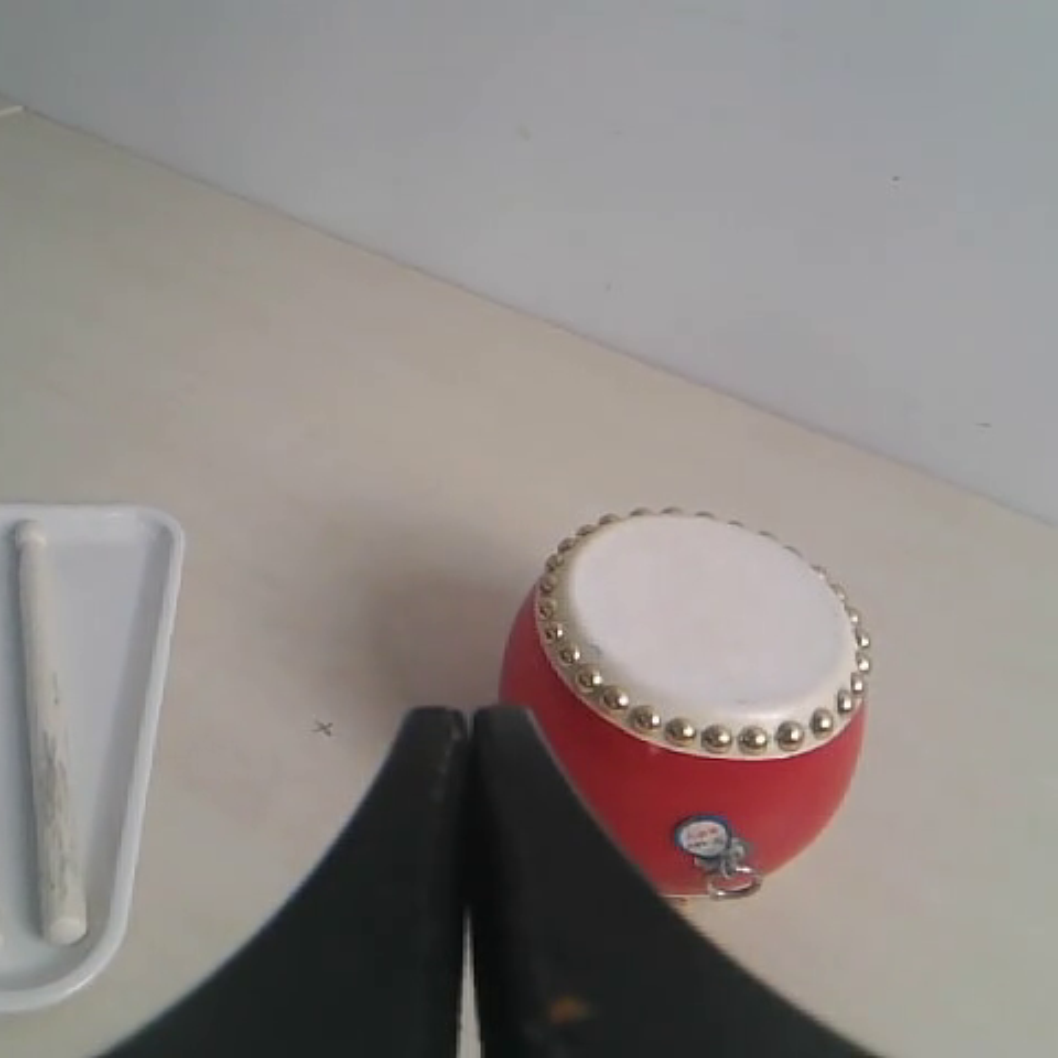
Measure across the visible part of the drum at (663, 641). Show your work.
True size ≈ 13.9 cm
Opposite edges: (571, 536), (825, 826)
Apparent size = sqrt((825 - 571)^2 + (826 - 536)^2) = 386 px
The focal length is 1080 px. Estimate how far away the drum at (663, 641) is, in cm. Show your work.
Depth = focal length * true size / apparent size = 1080 * 13.9 / 386 = 38.9 cm
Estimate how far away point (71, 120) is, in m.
0.978
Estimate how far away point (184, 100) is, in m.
0.881
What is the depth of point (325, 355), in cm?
71.2
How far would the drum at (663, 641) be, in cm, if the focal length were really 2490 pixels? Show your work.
Depth = focal length * true size / apparent size = 2490 * 13.9 / 386 = 89.7 cm
